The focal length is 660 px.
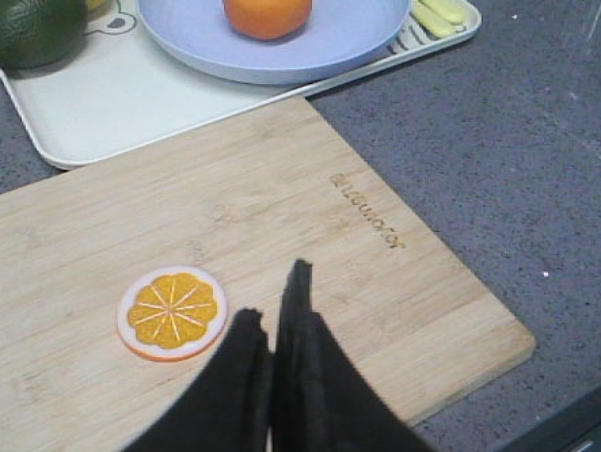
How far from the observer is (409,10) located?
532mm

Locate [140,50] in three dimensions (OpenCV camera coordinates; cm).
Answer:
(-13.0, -14.2, 53.4)

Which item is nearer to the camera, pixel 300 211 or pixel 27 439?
pixel 27 439

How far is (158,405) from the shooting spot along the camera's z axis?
1.042ft

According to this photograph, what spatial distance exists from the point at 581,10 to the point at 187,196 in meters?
0.40

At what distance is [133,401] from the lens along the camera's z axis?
31.8cm

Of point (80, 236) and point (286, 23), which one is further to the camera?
point (286, 23)

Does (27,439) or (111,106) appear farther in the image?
(111,106)

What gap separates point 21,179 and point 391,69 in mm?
287

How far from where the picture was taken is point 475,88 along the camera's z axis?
510mm

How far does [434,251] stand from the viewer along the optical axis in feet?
1.25

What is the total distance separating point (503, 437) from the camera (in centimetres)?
32.3

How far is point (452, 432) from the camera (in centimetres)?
32.2

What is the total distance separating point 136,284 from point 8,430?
9.3 cm

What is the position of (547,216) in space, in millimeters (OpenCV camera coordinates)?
(154, -6, 422)

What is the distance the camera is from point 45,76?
506 mm

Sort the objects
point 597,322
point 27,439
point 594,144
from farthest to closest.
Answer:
point 594,144
point 597,322
point 27,439

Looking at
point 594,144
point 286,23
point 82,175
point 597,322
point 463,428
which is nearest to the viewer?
point 463,428

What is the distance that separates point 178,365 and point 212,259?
0.07 m

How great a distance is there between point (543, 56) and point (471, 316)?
0.925 feet

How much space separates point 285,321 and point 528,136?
39.0cm

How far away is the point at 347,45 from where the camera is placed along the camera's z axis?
1.779 feet

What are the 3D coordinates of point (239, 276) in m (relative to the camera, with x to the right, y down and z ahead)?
(-0.034, 0.028, 0.369)
